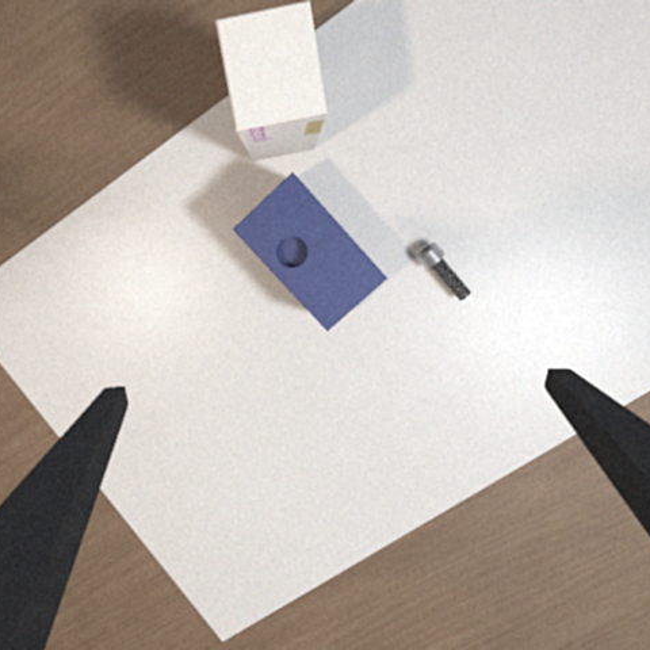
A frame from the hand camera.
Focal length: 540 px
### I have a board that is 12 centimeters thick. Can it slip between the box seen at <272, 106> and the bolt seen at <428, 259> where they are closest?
no

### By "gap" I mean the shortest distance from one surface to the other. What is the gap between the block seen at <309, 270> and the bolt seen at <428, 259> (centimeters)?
2

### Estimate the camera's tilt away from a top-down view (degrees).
12

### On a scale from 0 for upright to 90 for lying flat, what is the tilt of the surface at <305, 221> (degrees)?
90

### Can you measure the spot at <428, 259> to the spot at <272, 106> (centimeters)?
13

